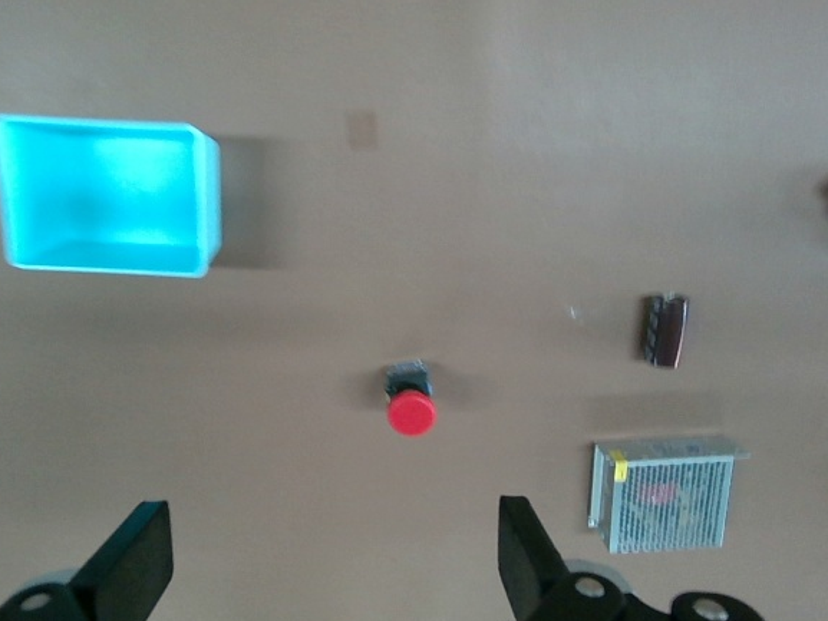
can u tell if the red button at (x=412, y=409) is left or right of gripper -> right
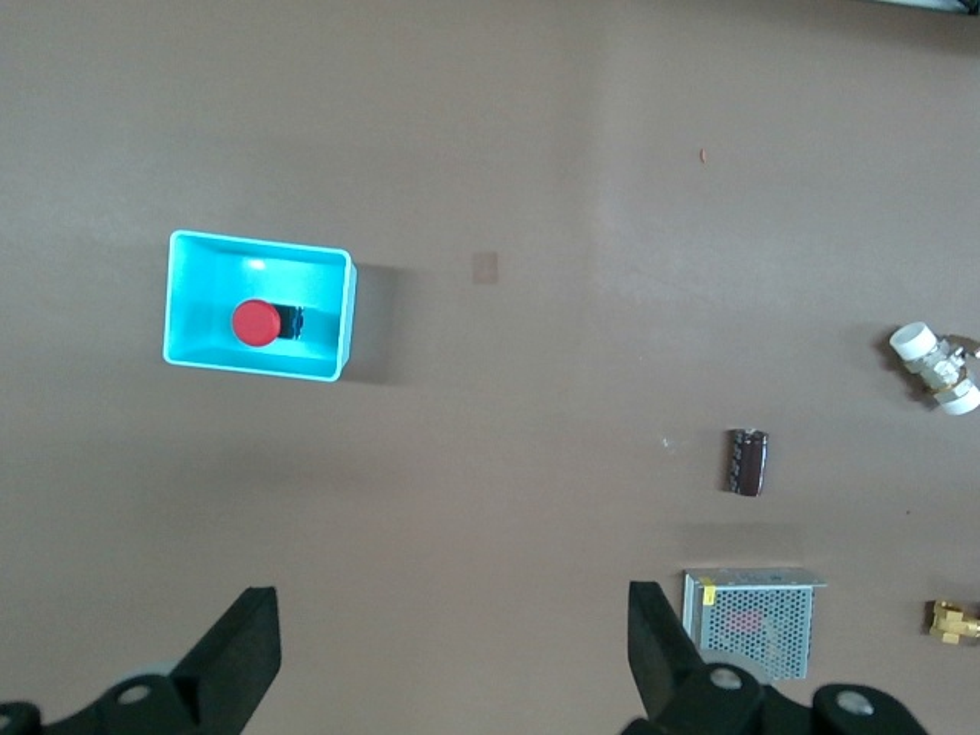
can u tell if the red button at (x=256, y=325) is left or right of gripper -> left
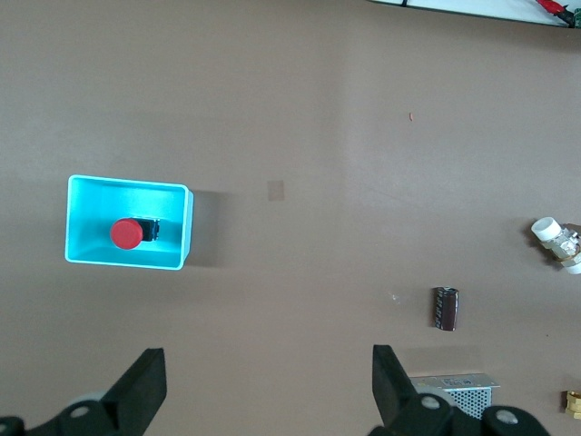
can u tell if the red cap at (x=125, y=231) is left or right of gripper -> left
